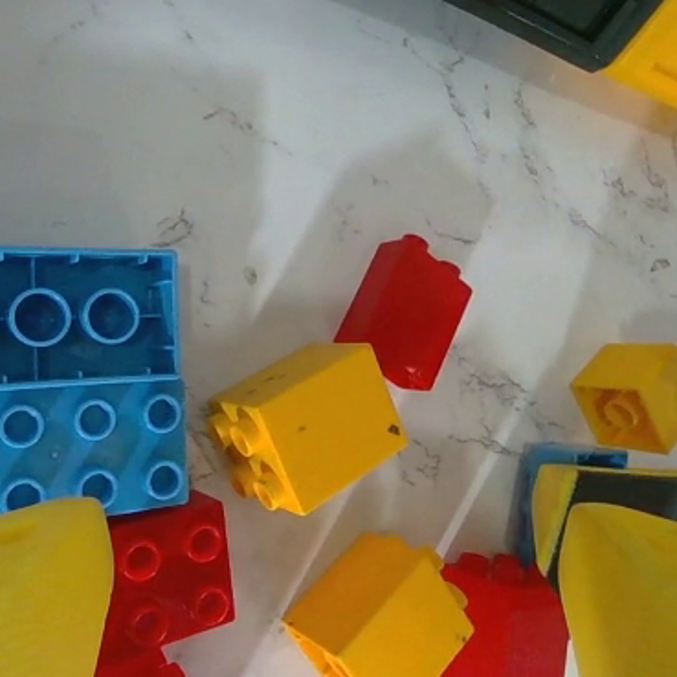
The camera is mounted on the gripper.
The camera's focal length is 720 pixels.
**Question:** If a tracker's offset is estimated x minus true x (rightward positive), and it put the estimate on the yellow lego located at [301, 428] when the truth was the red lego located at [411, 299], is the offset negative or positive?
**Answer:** Negative

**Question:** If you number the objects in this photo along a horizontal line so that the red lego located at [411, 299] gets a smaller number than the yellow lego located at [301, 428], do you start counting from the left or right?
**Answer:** Right

